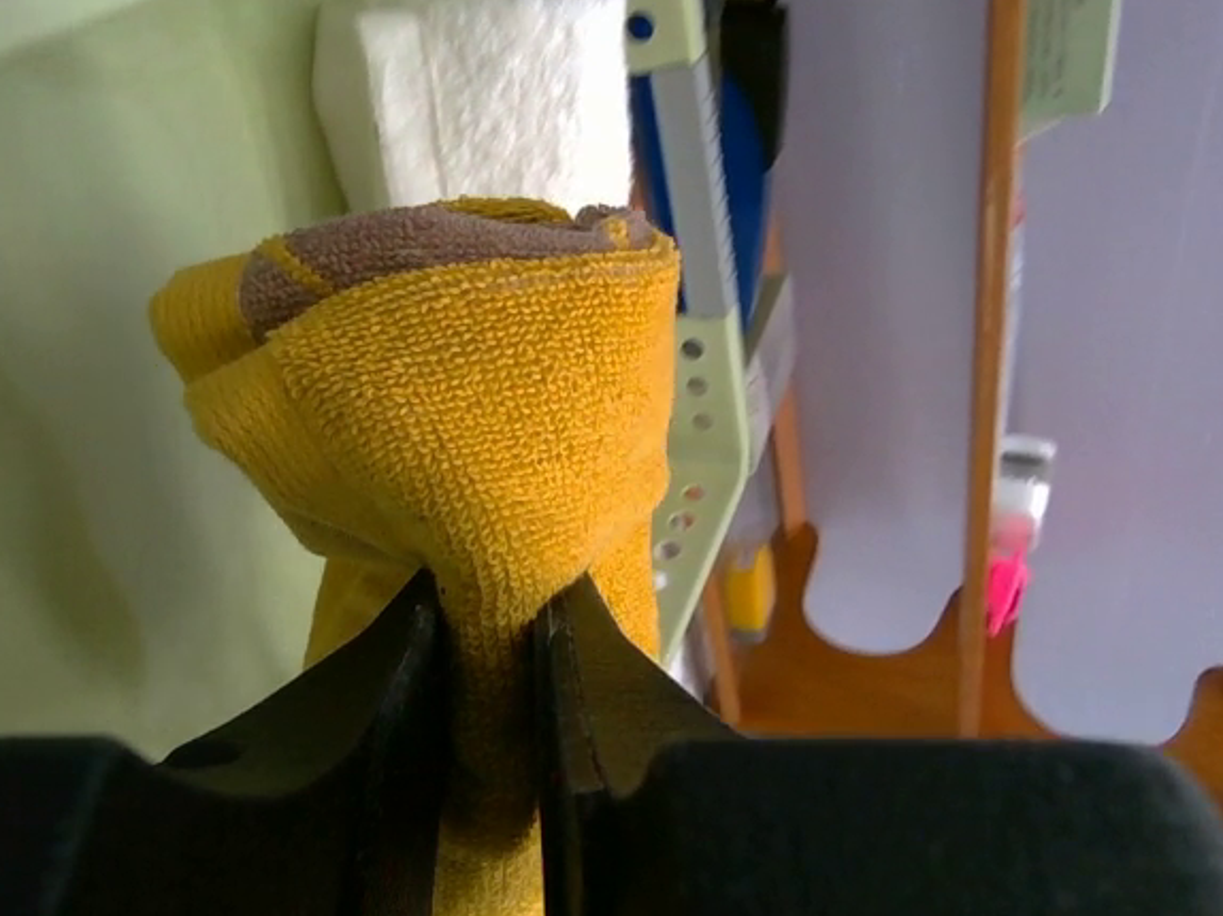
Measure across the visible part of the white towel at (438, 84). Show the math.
Physical span: about 7.6 cm
Edges: (314, 84), (625, 84)
Span in the image = 625 - 314 = 311 px
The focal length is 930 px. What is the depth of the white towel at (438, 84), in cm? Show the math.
Distance from the camera = focal length * physical span / span in the image = 930 * 7.6 / 311 = 22.7 cm
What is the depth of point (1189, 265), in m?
0.459
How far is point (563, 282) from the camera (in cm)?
12.0
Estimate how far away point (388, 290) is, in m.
0.113
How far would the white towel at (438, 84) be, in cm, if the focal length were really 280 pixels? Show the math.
Distance from the camera = focal length * physical span / span in the image = 280 * 7.6 / 311 = 6.8 cm
